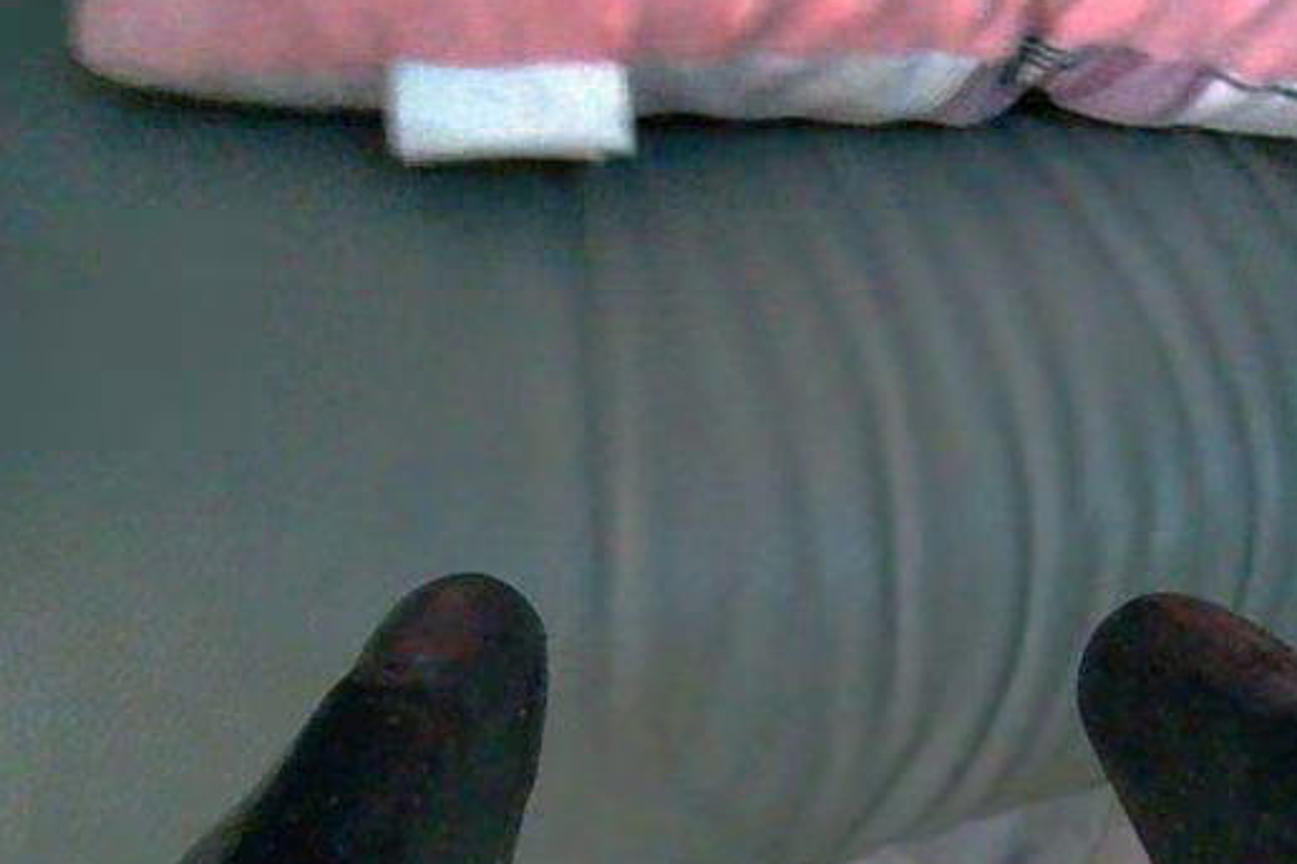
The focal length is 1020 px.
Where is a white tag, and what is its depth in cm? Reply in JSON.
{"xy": [562, 112], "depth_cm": 20.8}
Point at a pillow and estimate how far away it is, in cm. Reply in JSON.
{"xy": [1230, 49], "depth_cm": 24.7}
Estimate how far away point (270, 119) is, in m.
0.209
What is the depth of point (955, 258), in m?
0.250
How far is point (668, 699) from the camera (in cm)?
20.4
